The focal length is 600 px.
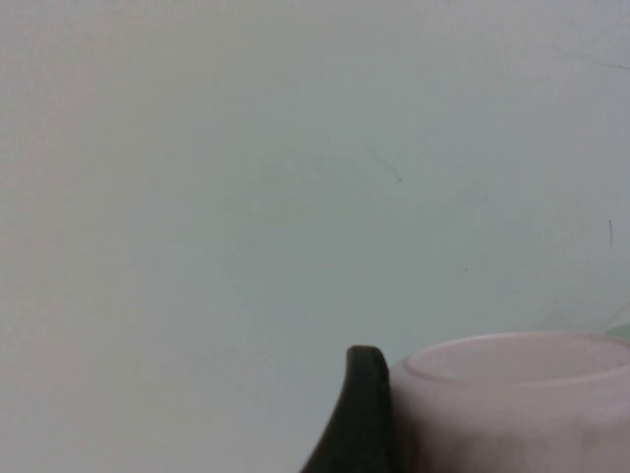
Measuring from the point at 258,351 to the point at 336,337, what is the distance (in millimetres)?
71

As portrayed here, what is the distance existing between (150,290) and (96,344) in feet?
0.181

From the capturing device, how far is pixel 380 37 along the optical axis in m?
0.481

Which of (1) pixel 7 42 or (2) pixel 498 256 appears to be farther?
(2) pixel 498 256

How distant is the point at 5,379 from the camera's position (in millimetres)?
439

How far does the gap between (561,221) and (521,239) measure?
46 mm

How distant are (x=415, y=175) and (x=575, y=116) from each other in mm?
163

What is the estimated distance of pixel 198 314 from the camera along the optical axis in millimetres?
472

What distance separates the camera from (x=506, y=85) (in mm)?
526

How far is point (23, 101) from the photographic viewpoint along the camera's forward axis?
415 mm

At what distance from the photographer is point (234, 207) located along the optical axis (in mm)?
464

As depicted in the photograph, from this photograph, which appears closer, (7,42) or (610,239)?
(7,42)

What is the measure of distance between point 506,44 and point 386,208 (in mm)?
174

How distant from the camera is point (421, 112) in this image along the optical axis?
510mm

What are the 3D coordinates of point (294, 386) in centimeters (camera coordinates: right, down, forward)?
(-2.0, 12.6, 52.5)

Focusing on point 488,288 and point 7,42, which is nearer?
point 7,42

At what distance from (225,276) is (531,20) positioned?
34.0 cm

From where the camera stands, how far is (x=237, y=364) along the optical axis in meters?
0.498

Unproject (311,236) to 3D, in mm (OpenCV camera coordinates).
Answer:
(-5, -5, 498)

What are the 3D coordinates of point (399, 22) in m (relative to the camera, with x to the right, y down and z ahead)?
(0.066, -0.177, 0.485)

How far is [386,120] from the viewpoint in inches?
19.76
